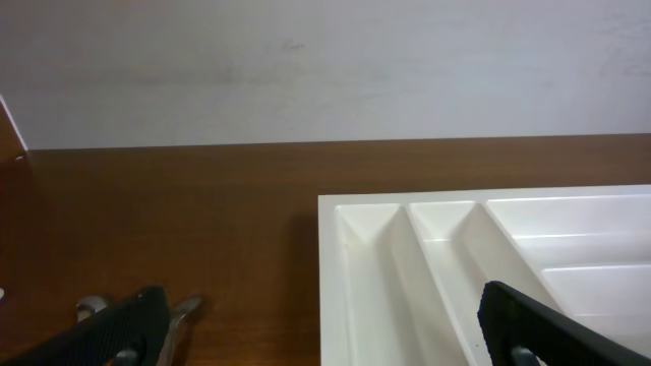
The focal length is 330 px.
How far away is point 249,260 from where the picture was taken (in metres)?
0.349

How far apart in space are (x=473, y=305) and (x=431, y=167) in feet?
0.871

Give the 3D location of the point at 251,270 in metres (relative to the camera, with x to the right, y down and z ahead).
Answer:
(-0.077, 0.089, 0.337)

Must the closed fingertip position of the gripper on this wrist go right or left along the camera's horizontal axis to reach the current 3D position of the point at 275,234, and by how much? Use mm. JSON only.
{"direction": "left", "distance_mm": 60}

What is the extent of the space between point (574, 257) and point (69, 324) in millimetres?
488

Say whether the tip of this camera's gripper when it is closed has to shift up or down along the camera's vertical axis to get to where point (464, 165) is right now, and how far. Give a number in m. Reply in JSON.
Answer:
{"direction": "up", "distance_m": 0.063}

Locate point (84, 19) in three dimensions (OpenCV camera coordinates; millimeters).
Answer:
(-370, -251, 499)

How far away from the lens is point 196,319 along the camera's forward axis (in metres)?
0.287

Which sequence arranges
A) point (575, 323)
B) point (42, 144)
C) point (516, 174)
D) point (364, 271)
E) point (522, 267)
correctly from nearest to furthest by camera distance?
point (575, 323), point (522, 267), point (364, 271), point (516, 174), point (42, 144)

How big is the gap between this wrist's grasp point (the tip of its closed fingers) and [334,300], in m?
0.156

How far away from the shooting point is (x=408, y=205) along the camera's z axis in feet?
1.118

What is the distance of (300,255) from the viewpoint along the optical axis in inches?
13.98

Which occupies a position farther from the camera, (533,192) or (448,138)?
(448,138)

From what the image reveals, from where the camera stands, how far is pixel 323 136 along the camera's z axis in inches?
23.82

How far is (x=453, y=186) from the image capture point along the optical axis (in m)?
0.470

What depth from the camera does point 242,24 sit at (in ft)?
1.678

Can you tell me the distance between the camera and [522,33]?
0.532 meters

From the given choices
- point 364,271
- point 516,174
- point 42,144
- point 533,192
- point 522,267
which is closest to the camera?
point 522,267

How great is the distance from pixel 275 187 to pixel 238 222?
87mm

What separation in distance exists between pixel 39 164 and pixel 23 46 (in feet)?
0.613

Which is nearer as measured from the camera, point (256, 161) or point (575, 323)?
point (575, 323)

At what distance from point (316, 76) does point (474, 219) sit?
345mm

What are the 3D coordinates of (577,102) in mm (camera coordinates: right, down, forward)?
(451, -148, 590)

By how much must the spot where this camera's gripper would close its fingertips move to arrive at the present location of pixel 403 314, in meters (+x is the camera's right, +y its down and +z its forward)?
(0.068, 0.082, 0.195)

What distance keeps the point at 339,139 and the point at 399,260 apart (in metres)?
0.323

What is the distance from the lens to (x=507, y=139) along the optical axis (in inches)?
23.96
